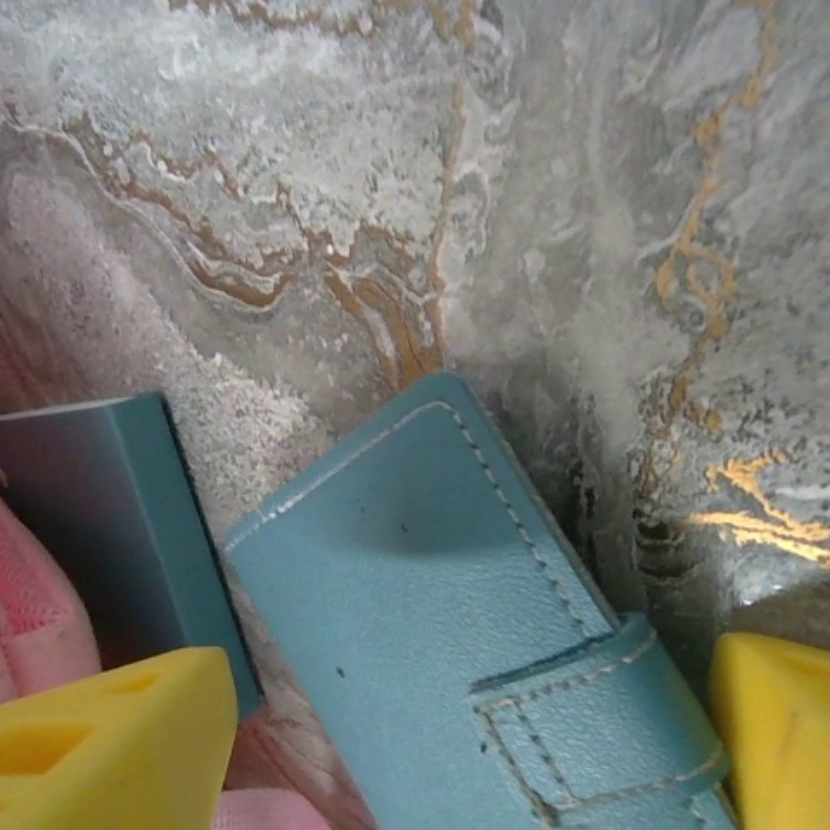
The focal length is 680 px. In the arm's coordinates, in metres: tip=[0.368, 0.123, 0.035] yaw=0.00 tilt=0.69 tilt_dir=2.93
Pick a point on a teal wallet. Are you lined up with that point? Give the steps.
Teal wallet: at (460, 606)
Where the gripper would land if lowered straight down: (469, 671)
Offset right in the image ~ 0.001 m
Offset up in the image ~ 0.012 m
Image right, in the arm's axes = (cos(yaw), sin(yaw)) = (cos(0.00), sin(0.00)) = (1.000, 0.000)
Image up, in the arm's axes = (-sin(yaw), cos(yaw)) = (0.000, 1.000)
Move = offset right * image right + offset up * image up = 0.001 * (1.000, 0.000) + 0.012 * (0.000, 1.000) = (0.001, 0.012) m
Target = tip + move = (0.368, 0.123) + (0.001, 0.012) = (0.369, 0.135) m
Length of the move = sqrt(0.001**2 + 0.012**2) = 0.012 m
Lined up (within 0.02 m)? 0.012 < 0.02, so yes
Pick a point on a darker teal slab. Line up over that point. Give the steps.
Darker teal slab: at (89, 502)
Where the gripper would land if lowered straight down: (469, 671)
Offset right in the image ~ -0.138 m
Offset up in the image ~ -0.014 m, ignoring height (the point only appears above the landing spot because of the viewpoint)
Image right, in the arm's axes = (cos(yaw), sin(yaw)) = (cos(0.00), sin(0.00)) = (1.000, 0.000)
Image up, in the arm's axes = (-sin(yaw), cos(yaw)) = (0.000, 1.000)
Move = offset right * image right + offset up * image up = -0.138 * (1.000, 0.000) + (-0.014) * (0.000, 1.000) = (-0.138, -0.014) m
Target = tip + move = (0.368, 0.123) + (-0.138, -0.014) = (0.230, 0.109) m
Length of the move = sqrt((-0.138)**2 + (-0.014)**2) = 0.139 m
Lined up to begin with (within 0.02 m)? 0.139 >= 0.02, so no
